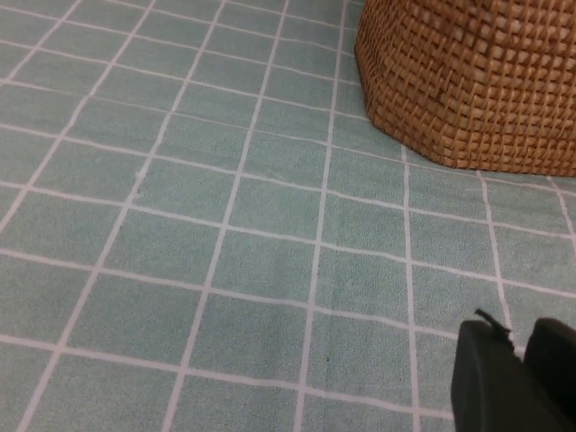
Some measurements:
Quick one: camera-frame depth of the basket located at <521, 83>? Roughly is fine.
roughly 29 cm
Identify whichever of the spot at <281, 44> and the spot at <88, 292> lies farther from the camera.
the spot at <281, 44>
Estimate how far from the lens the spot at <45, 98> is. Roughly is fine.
roughly 31 cm
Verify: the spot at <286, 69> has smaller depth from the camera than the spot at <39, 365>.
nope
